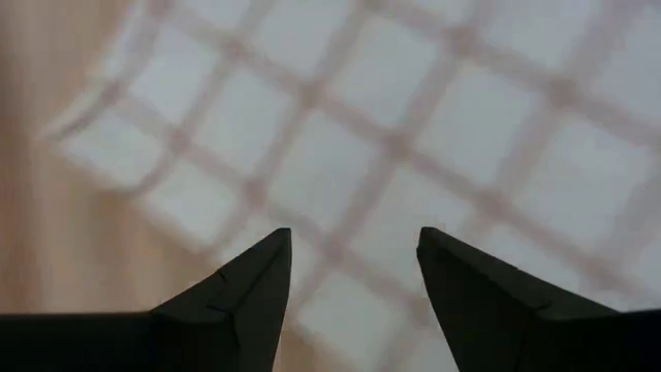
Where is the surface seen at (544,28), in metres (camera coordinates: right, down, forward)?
(0.113, -0.083, 0.173)

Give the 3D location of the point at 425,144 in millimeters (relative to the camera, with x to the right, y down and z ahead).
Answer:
(51, -23, 179)

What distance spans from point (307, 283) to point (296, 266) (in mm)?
11

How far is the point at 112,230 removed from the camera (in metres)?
0.203

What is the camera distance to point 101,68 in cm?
21.0

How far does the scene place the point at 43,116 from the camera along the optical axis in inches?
8.44

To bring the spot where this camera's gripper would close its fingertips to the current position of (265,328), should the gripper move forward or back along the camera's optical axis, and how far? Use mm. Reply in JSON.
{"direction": "back", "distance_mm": 34}

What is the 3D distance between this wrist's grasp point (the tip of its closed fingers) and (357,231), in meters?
0.073

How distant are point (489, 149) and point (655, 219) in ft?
0.279

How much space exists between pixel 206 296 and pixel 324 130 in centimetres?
13.7

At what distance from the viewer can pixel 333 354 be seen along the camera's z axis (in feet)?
0.592

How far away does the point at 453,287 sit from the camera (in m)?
0.083

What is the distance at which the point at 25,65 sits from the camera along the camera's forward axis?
8.59 inches

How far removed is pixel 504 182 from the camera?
17.3 cm

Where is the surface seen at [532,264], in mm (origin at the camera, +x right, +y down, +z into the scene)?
(103, 39, 169)

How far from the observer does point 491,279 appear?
0.228 feet

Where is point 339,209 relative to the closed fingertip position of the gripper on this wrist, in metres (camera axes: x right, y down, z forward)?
(-0.005, -0.007, 0.075)

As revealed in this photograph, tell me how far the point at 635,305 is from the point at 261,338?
188 mm

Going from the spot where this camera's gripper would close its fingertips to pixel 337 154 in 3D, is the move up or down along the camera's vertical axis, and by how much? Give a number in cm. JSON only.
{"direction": "up", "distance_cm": 3.7}

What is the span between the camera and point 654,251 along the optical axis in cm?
16.2

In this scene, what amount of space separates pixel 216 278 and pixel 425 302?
0.445ft

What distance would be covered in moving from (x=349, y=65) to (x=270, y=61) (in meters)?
0.046
